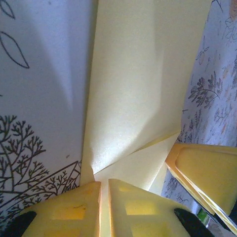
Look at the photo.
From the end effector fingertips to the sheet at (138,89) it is 2.0 inches.
